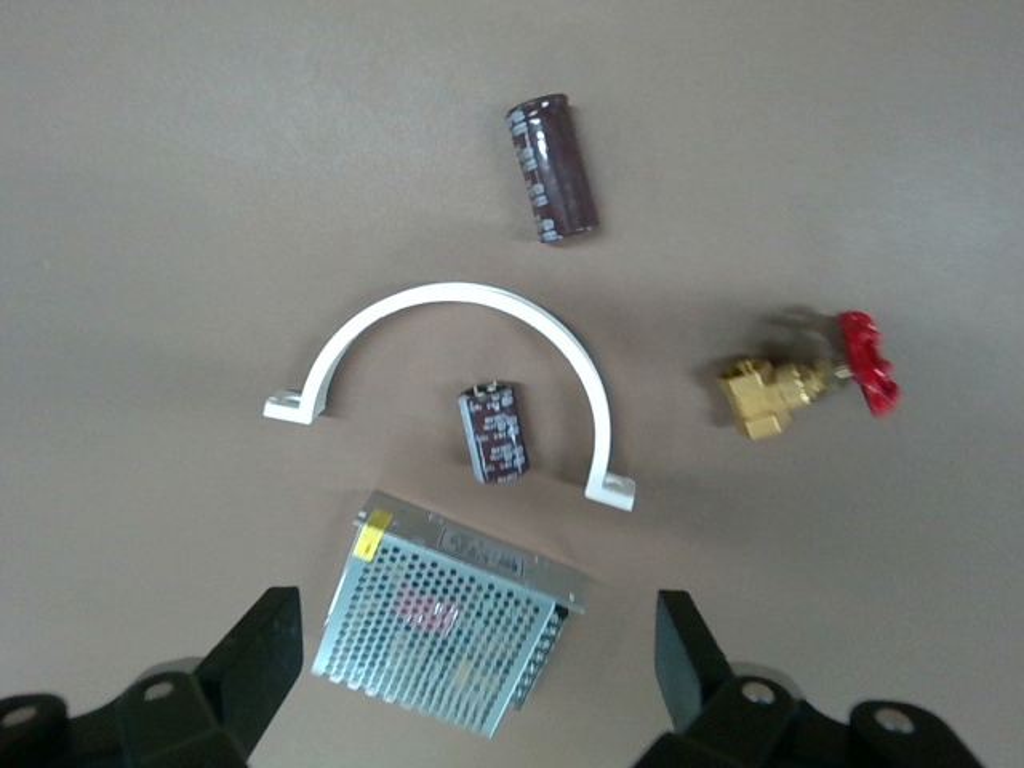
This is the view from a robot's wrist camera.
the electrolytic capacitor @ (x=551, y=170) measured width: 2.9cm
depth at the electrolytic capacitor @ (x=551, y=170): 28.1cm
